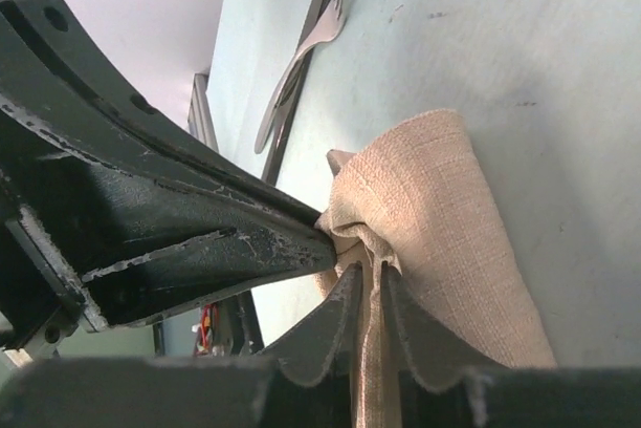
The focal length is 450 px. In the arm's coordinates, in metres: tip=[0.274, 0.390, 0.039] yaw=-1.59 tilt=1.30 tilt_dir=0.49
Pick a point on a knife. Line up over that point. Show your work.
Knife: pixel (287, 104)
Spot straight below the gripper: (437, 271)
Offset right in the picture ~ -0.143 m
Offset up in the picture ~ 0.107 m
Picture right, in the arm's axes = (cos(yaw), sin(yaw)) = (cos(-1.59), sin(-1.59)) = (-0.019, -1.000)
Picture up, in the arm's axes = (-sin(yaw), cos(yaw)) = (1.000, -0.019)
Move = offset right * picture right + offset up * picture up = -0.143 * (-0.019, -1.000) + 0.107 * (1.000, -0.019) = (0.110, 0.141) m
Target = tip + move = (0.274, 0.390) + (0.110, 0.141) = (0.384, 0.531) m
Distance to move = sqrt(0.110**2 + 0.141**2) = 0.179 m
Lined up before moving (within 0.02 m)? 0.179 >= 0.02, so no
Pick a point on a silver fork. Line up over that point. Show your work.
Silver fork: pixel (330, 23)
Spot straight below the gripper: (437, 271)
Offset right in the picture ~ -0.080 m
Offset up in the picture ~ 0.132 m
Picture right, in the arm's axes = (cos(yaw), sin(yaw)) = (cos(-1.59), sin(-1.59)) = (-0.019, -1.000)
Picture up, in the arm's axes = (-sin(yaw), cos(yaw)) = (1.000, -0.019)
Move = offset right * picture right + offset up * picture up = -0.080 * (-0.019, -1.000) + 0.132 * (1.000, -0.019) = (0.134, 0.077) m
Target = tip + move = (0.274, 0.390) + (0.134, 0.077) = (0.408, 0.467) m
Distance to move = sqrt(0.134**2 + 0.077**2) = 0.155 m
Lined up before moving (within 0.02 m)? 0.155 >= 0.02, so no
